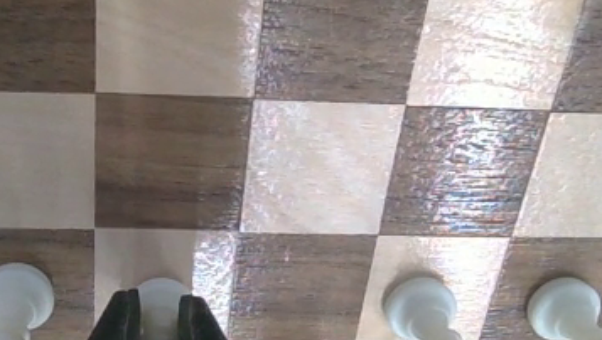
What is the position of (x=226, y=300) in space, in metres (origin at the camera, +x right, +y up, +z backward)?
(-0.017, -0.030, -0.162)

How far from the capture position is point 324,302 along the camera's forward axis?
168mm

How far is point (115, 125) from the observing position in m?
0.139

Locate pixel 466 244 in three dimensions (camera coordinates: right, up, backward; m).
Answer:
(0.036, -0.017, -0.169)

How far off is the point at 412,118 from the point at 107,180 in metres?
0.063

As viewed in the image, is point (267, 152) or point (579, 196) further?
point (579, 196)

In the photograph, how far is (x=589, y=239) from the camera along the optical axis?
0.175m

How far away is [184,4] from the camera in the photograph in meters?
0.132

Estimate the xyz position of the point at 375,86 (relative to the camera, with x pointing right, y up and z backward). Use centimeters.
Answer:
(1.4, 1.6, -14.8)

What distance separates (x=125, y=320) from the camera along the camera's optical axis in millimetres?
117

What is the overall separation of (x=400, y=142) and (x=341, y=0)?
0.032 meters

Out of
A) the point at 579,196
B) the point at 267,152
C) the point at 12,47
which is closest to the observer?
the point at 12,47

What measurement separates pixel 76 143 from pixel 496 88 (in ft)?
0.276

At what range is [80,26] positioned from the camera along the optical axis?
13.0 centimetres

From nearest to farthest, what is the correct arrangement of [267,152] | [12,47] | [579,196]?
[12,47], [267,152], [579,196]

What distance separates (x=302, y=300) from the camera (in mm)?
166

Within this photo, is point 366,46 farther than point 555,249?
No

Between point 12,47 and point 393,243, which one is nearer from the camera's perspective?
point 12,47

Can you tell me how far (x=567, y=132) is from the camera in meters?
0.162

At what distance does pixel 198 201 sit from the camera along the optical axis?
15.0 cm

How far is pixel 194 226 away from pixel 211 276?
1.4 centimetres

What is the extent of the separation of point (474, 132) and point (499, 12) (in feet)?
0.080
